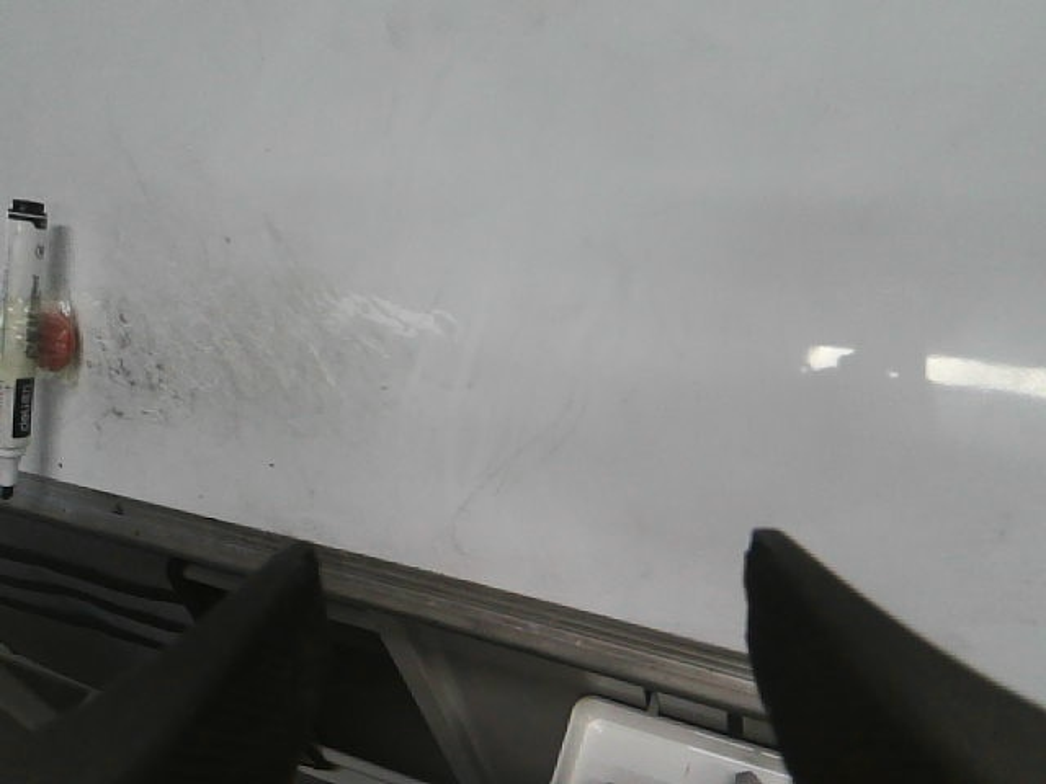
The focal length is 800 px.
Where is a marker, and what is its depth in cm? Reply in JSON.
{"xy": [26, 216], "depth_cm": 36.8}
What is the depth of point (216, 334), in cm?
35.3
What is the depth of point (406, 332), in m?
0.315
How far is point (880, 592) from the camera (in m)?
0.252
